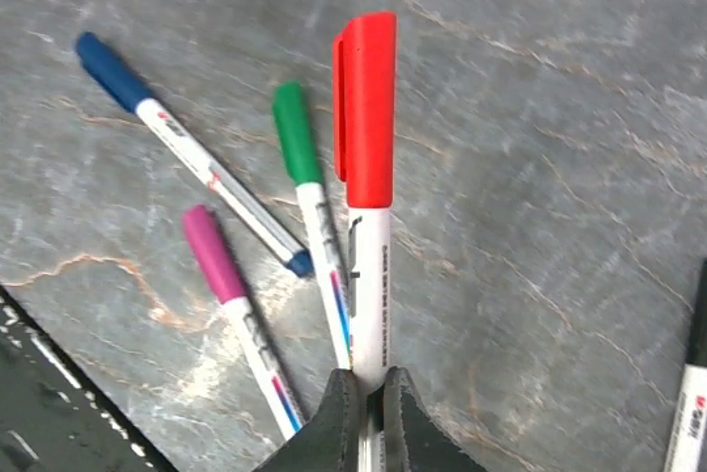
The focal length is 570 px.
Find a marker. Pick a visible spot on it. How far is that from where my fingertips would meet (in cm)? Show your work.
Where the fingertips would meet: pixel (376, 380), depth ~ 14.9 cm
Marker: pixel (104, 64), depth ~ 23.7 cm
Ahead = object depth - fingertip depth = 23.7 - 14.9 = 8.8 cm
Right of the fingertips ~ -11.6 cm
Down from the fingertips ~ -12.3 cm
Straight-line distance = sqrt(ahead**2 + right**2 + down**2) = sqrt(8.8**2 + (-11.6)**2 + (-12.3)**2) = 19.1 cm
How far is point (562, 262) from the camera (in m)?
0.219
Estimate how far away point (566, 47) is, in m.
0.219
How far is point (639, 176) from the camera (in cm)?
21.5
